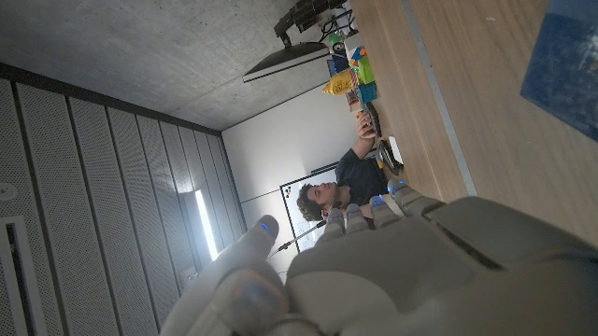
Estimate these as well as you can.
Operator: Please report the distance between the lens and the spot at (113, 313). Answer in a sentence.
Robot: The spot at (113, 313) has a depth from the camera of 1.15 meters.
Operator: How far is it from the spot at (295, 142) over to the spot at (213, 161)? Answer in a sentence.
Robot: Going straight from the spot at (295, 142) to the spot at (213, 161) covers 0.97 meters.
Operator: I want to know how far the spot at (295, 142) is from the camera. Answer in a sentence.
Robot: In camera coordinates, the spot at (295, 142) has a depth of 2.41 meters.
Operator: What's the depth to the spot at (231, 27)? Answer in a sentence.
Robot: From the viewpoint of this photo, the spot at (231, 27) is 1.25 meters away.
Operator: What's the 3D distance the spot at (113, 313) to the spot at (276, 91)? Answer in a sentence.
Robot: The actual distance between the spot at (113, 313) and the spot at (276, 91) is close to 1.98 meters.
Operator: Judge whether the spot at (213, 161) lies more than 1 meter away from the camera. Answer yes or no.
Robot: Yes
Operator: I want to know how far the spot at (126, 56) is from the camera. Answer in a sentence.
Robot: From where the picture was taken, the spot at (126, 56) is about 1.19 meters away.
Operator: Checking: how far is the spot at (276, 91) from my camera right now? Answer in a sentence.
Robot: The depth of the spot at (276, 91) is 2.14 meters.
